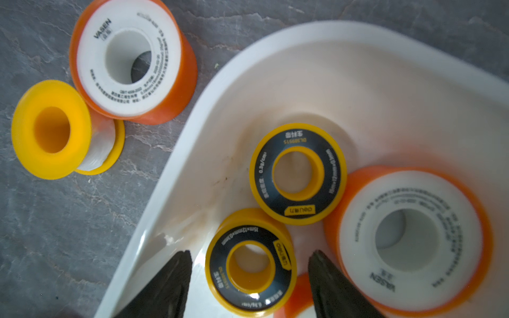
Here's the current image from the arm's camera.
The distance from the fingertips to the black-faced spool seen at (220, 275) is 0.025 meters.
